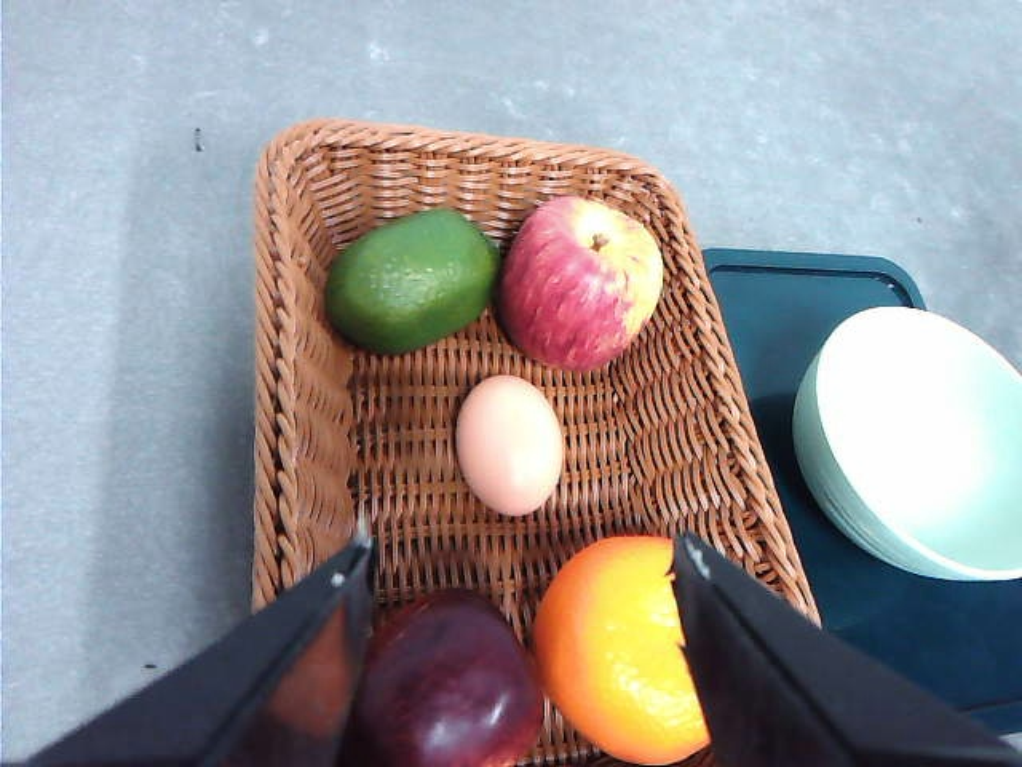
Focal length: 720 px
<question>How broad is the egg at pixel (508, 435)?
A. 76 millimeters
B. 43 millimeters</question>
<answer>B</answer>
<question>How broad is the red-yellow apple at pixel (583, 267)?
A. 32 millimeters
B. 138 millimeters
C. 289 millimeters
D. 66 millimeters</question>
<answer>D</answer>
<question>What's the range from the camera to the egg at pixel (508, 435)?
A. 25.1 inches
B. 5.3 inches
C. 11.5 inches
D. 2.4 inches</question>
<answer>C</answer>
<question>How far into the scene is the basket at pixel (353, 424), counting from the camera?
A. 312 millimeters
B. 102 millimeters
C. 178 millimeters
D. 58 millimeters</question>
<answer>A</answer>
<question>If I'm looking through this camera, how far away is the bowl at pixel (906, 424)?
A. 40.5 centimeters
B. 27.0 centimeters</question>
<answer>A</answer>
